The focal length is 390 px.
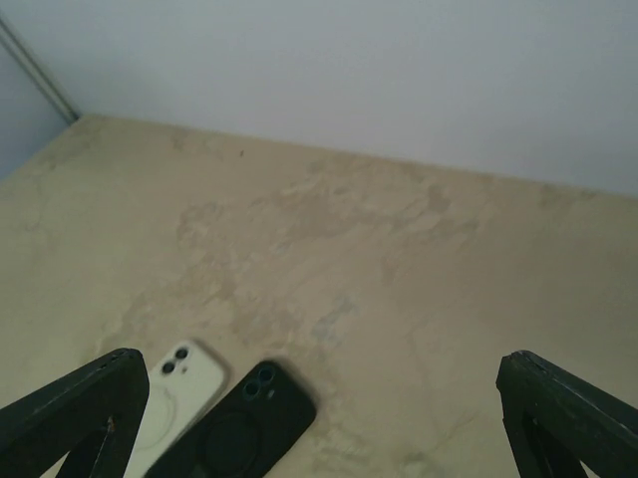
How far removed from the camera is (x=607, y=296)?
354 millimetres

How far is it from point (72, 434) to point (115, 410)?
0.044ft

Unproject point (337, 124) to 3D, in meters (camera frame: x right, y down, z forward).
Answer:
(0.025, -0.154, 0.537)

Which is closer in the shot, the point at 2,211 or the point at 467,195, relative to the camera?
the point at 467,195

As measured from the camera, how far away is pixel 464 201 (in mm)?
461

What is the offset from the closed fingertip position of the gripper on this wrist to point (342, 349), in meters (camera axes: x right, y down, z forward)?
(0.022, 0.075, 0.282)

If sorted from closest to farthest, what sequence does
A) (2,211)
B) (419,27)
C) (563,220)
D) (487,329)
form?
(487,329), (419,27), (563,220), (2,211)

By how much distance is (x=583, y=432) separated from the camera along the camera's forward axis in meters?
0.065

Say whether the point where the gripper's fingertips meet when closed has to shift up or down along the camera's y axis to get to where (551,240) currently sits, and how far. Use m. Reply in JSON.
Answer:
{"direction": "up", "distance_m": 0.030}

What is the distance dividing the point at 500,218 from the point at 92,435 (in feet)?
1.434

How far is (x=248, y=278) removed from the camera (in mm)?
457

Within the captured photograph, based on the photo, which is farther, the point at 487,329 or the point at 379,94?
the point at 379,94

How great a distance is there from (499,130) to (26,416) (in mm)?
471

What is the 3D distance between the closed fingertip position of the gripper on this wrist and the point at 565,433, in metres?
0.051

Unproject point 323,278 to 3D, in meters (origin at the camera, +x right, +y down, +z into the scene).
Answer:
(0.005, 0.046, 0.435)

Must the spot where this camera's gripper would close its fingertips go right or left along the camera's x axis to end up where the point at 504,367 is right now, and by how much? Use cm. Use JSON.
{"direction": "right", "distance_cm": 4.4}

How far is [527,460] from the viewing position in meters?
0.082

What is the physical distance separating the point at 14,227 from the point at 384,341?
0.620 m

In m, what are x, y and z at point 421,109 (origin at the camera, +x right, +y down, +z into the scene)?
(0.120, -0.151, 0.458)

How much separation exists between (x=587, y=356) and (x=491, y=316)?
8.0 centimetres

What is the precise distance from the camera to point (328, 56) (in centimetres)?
45.9

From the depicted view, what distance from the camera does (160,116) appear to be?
28.27 inches

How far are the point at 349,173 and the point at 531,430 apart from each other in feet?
1.539

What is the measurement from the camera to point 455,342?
35.9cm

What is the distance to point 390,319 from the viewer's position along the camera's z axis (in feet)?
1.269

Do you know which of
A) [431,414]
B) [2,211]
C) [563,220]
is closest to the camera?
[431,414]

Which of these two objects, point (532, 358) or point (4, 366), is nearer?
point (532, 358)
